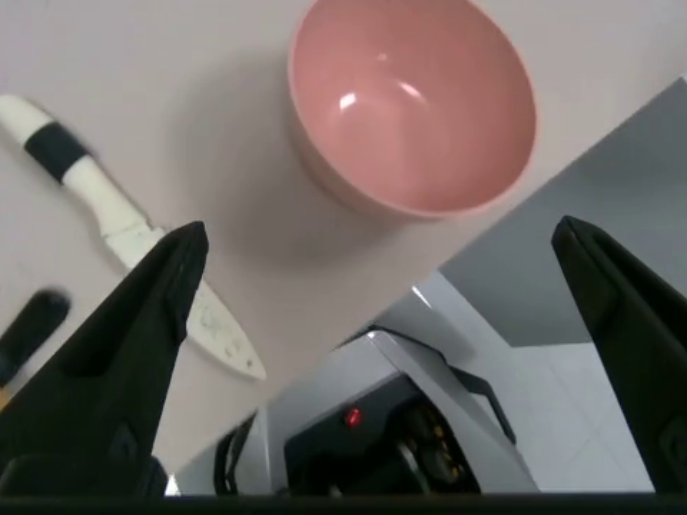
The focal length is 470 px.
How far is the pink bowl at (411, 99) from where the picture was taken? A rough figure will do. approx. 13 inches
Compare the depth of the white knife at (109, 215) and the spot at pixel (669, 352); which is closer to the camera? the spot at pixel (669, 352)
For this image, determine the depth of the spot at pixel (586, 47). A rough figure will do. approx. 17 inches
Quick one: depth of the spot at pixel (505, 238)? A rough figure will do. approx. 33 inches
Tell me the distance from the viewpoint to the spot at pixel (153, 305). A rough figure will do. approx. 4 inches
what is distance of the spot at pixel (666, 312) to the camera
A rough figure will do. approx. 4 inches
